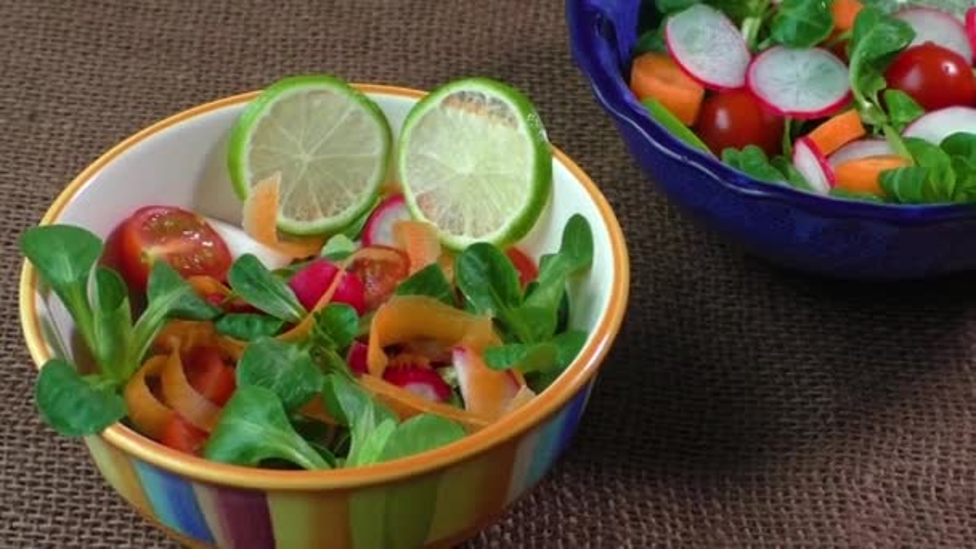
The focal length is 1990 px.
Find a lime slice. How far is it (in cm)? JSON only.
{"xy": [475, 162], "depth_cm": 53.6}
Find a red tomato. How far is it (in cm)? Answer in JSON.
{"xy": [169, 244], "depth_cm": 51.6}
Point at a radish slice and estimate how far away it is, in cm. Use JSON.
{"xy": [800, 82], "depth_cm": 60.4}
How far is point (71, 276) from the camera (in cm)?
47.6
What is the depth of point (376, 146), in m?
0.54
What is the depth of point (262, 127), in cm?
53.3
